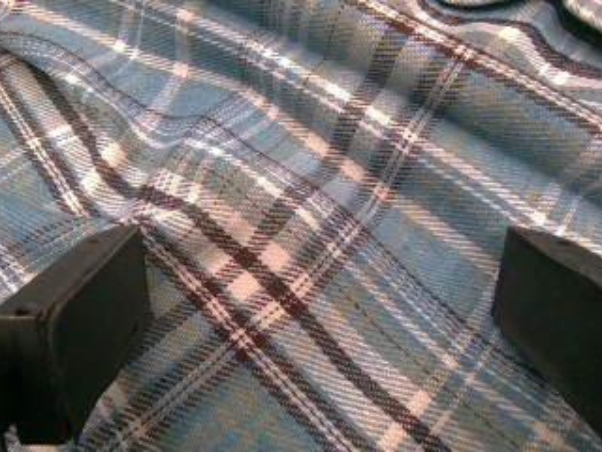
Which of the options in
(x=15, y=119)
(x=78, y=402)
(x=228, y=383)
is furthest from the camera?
(x=15, y=119)

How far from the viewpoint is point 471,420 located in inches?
3.25

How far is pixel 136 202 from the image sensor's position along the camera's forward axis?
103 millimetres

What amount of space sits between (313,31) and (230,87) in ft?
0.10

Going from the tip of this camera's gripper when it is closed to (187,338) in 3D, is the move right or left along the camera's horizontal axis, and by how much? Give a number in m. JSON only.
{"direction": "left", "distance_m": 0.031}

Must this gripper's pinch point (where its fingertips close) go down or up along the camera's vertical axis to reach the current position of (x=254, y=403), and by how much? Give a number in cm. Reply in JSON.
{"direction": "down", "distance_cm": 2.9}

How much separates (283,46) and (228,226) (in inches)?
2.08

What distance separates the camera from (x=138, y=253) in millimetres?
78

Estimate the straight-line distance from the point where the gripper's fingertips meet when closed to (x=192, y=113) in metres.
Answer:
0.06

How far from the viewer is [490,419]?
8.3 cm

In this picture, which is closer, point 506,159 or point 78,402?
point 78,402

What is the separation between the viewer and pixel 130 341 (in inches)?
2.92

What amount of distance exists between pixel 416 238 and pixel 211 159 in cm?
5.7

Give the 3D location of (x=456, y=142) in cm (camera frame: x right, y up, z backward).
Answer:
(3.8, 2.1, -10.2)

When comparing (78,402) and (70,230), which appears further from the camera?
(70,230)

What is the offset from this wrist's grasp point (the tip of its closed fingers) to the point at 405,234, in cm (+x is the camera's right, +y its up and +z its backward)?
(2.0, 0.5, 1.1)

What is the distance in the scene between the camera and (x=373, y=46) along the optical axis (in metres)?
0.10

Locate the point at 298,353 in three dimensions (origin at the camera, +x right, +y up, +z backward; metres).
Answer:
(-0.001, -0.027, -0.088)

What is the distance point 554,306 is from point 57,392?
7.8 cm

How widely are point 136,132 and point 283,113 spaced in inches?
1.69

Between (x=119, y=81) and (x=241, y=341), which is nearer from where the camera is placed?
(x=241, y=341)

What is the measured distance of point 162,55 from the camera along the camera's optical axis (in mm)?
123

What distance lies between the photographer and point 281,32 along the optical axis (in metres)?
0.11

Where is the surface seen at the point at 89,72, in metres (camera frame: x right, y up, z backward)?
(-0.063, 0.046, -0.119)

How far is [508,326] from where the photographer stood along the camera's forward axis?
0.09 meters

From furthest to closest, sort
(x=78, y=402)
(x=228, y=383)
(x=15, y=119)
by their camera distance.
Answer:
(x=15, y=119), (x=228, y=383), (x=78, y=402)
